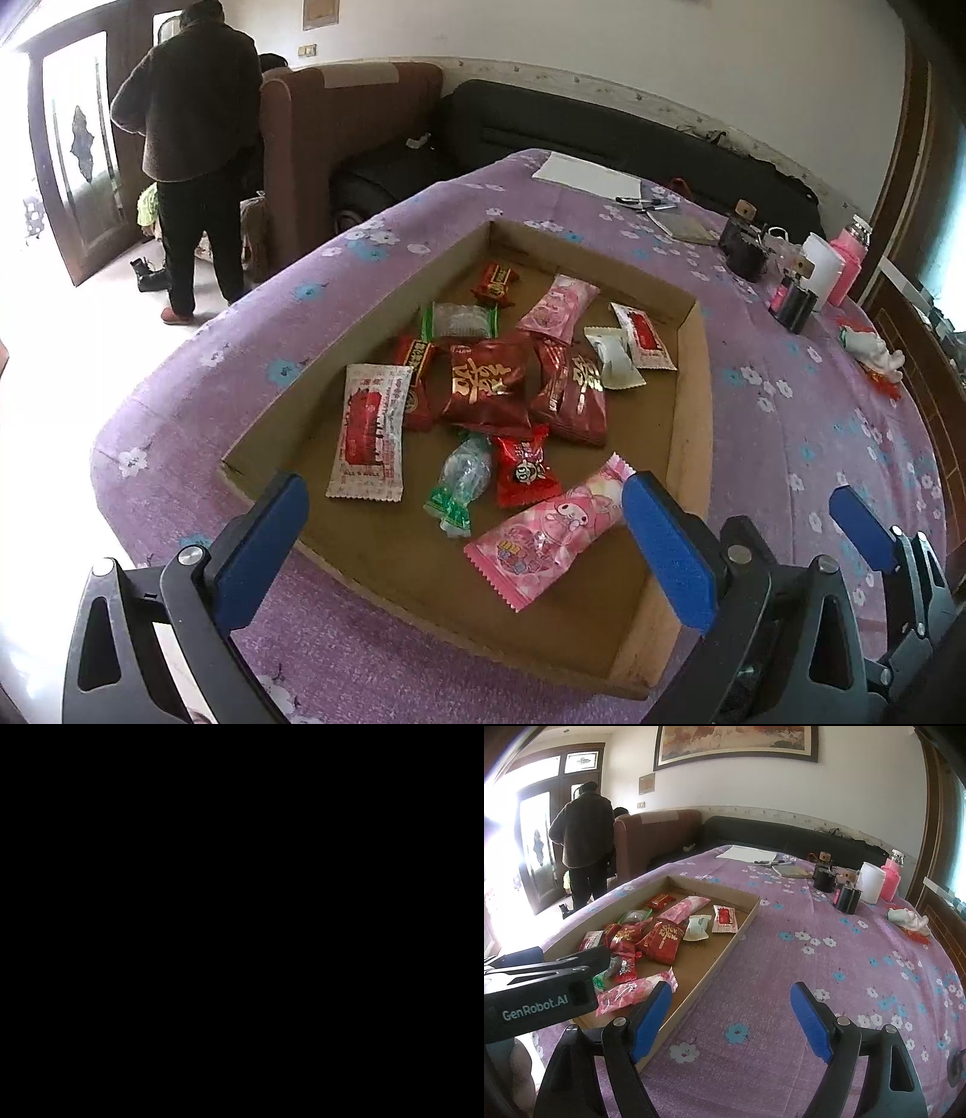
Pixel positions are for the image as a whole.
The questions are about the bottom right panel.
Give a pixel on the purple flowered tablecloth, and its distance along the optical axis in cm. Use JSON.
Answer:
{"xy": [830, 967], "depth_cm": 23.1}

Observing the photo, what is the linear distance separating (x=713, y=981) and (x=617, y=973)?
0.368 feet

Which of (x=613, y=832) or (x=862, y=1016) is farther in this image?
(x=613, y=832)

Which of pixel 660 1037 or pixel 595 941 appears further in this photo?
pixel 595 941

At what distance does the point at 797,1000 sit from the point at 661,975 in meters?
0.140

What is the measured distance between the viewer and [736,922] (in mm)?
294

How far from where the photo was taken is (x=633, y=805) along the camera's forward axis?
1946 mm

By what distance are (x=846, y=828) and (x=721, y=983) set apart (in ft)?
5.864

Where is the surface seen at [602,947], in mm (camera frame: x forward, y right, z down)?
(110, -91, 10)

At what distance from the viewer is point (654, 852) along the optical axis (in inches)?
52.83

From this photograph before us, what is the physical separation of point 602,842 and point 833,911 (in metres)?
1.504

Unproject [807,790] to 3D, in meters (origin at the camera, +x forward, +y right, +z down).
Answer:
(1.212, 0.711, -1.302)

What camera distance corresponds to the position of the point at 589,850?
38.12 inches

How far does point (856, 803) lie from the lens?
42.02 inches

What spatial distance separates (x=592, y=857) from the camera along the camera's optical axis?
1038 millimetres

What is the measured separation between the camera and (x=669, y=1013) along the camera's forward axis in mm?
163

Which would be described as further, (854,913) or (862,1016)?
(854,913)

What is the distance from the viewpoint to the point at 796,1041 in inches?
5.85
